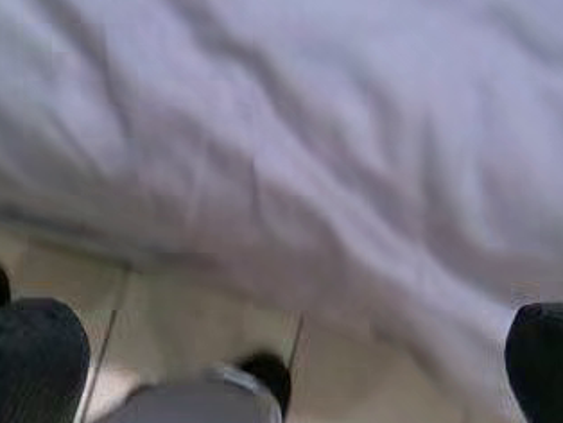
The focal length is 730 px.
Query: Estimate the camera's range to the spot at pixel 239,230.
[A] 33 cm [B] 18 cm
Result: A
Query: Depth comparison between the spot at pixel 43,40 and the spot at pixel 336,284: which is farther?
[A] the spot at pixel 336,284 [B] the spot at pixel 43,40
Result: A
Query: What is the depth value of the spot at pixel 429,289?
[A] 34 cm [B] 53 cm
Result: A
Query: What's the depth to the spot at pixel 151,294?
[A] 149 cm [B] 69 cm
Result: B
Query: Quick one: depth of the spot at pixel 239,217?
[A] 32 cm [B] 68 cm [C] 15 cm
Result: A
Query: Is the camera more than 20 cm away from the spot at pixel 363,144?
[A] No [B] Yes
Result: B
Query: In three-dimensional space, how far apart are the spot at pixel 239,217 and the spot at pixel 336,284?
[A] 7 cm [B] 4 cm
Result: A
